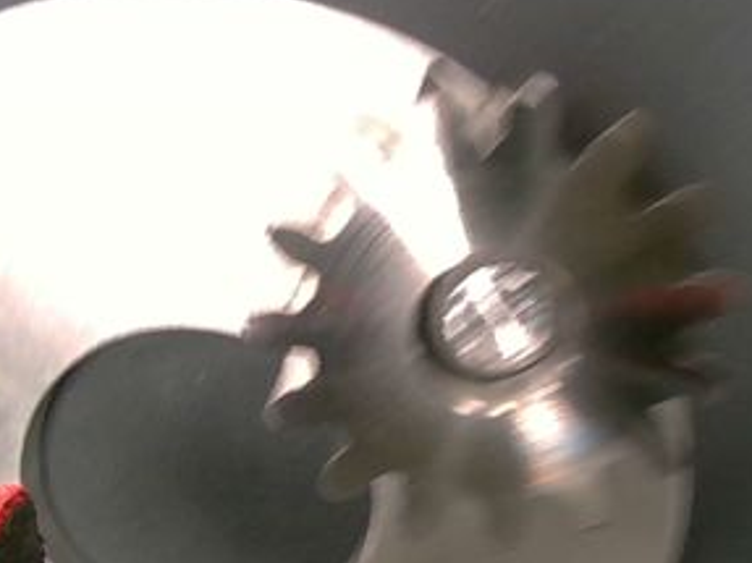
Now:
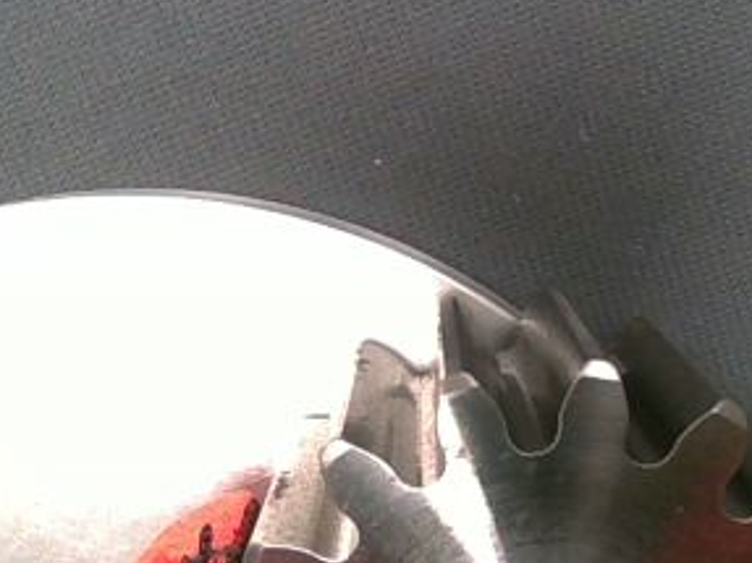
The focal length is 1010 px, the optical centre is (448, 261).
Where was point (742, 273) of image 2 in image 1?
[681, 67]
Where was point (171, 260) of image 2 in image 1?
[208, 43]
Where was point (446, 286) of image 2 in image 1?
[432, 66]
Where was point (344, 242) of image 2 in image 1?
[349, 28]
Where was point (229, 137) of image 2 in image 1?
out of view
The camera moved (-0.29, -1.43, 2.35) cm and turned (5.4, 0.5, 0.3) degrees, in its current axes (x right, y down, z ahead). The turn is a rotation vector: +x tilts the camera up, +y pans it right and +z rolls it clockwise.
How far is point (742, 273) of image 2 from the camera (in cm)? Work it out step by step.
Same point in image 1: (681, 67)
Lens distortion: small
Corrected for the turn = (681, 67) rotated by (-5.4, -0.5, -0.3) degrees = (668, 163)
Parallax in y = 163 - 273 = -110 px
Pixels from centre = 163 - 261 = -98 px
Depth = (focal length · move down - pixels from centre · move ahead) / parallax = (1010 · (-1.43) - (-98) · 2.35) / (-110) = (-1444.3 - (-230.3)) / (-110) = -1214 / (-110) = 11.0 cm
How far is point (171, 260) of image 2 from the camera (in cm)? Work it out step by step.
Same point in image 1: (208, 43)
Lens distortion: small
Corrected for the turn = (208, 43) rotated by (-5.4, -0.5, -0.3) degrees = (202, 142)
Parallax in y = 142 - 260 = -118 px
Pixels from centre = 142 - 261 = -119 px
Depth = (focal length · move down - pixels from centre · move ahead) / parallax = (1010 · (-1.43) - (-119) · 2.35) / (-118) = (-1444.3 - (-279.65)) / (-118) = -1164.65 / (-118) = 9.9 cm
